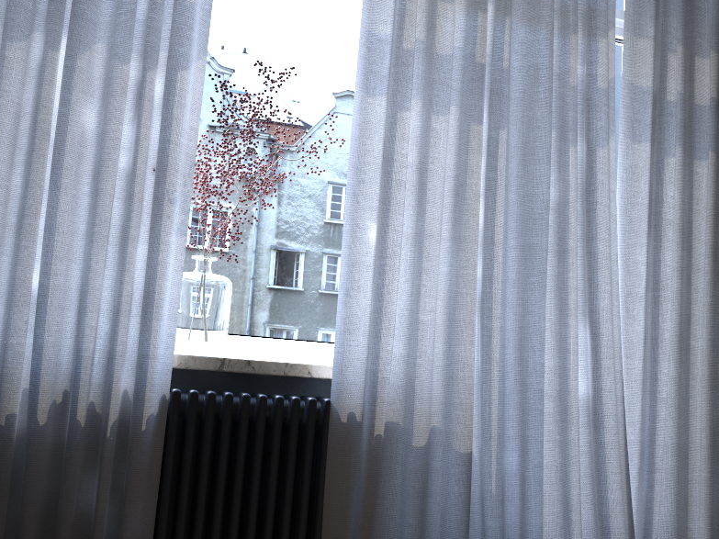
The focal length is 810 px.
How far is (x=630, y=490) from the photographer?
2451 mm

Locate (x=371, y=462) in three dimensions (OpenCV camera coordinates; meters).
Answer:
(0.03, 0.52, 2.21)

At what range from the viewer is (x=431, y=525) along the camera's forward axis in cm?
229

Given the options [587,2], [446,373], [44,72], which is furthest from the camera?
[587,2]

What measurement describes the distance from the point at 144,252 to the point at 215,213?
0.92ft

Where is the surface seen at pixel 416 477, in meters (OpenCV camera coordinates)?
(0.16, 0.57, 2.24)

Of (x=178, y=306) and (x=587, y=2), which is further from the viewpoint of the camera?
(x=587, y=2)

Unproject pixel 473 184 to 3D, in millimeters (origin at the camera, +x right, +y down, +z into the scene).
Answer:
(334, -250, 2378)

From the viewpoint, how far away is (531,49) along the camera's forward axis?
98.7 inches

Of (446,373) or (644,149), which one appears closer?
(446,373)

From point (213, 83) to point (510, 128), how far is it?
3.15ft

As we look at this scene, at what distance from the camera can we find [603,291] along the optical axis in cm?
244

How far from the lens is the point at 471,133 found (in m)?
2.40

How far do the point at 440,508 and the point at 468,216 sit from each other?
0.83 metres

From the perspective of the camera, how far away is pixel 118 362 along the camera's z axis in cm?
205

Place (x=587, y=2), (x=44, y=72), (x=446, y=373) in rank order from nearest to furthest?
(x=44, y=72) < (x=446, y=373) < (x=587, y=2)

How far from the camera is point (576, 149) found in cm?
247

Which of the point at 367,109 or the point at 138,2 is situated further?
the point at 367,109

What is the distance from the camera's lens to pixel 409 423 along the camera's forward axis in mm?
2267

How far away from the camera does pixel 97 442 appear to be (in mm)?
2052

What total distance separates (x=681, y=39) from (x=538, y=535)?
1.67m

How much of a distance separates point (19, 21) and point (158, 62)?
1.15ft

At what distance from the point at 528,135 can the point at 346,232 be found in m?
0.65
